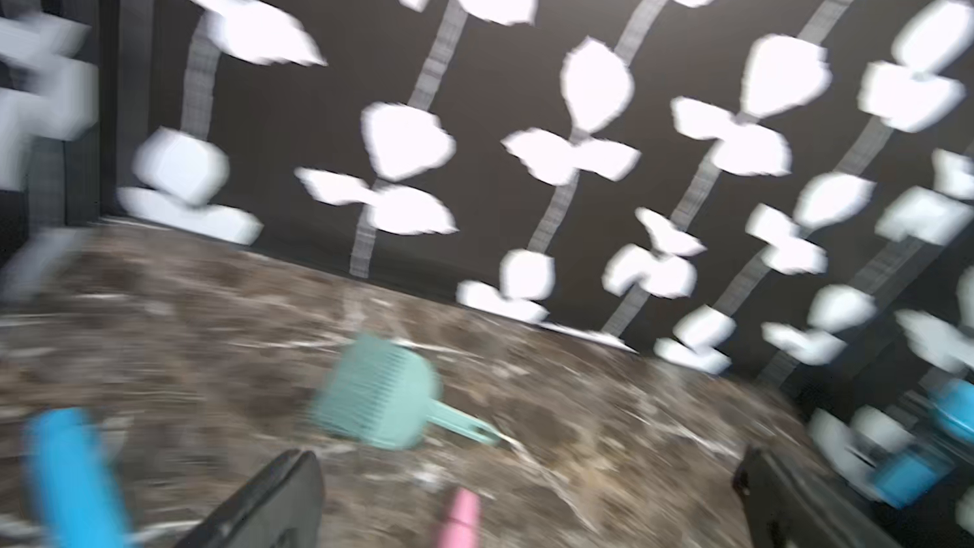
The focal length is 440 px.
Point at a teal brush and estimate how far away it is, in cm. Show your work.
Position in the image: (378, 401)
Endpoints: (330, 376), (499, 437)
Apparent span = √((499 - 330)² + (437 - 376)²) = 180 px
True span ≈ 19.9 cm
Distance from the camera = focal length × true span / apparent span = 440 × 19.9 / 180 = 48.6 cm
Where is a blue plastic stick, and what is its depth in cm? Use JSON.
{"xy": [73, 485], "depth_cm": 29.6}
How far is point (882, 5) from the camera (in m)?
0.55
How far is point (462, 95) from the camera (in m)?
0.54
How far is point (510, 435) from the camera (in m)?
0.52
